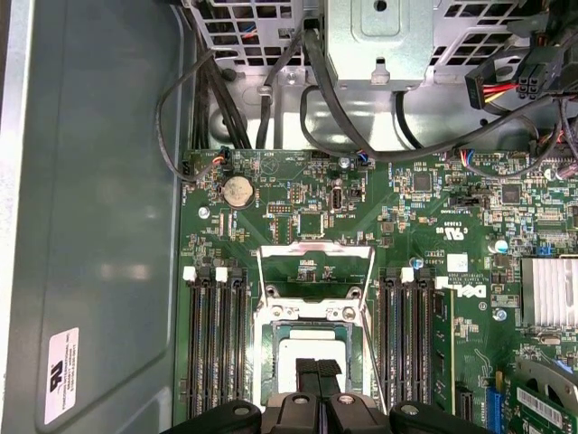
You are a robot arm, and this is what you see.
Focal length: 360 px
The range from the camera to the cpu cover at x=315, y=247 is 235 mm.
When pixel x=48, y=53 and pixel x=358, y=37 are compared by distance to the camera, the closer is pixel x=48, y=53.
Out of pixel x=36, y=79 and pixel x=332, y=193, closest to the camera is pixel x=36, y=79.
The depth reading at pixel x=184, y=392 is 232 mm.
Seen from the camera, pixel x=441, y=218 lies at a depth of 235 mm.
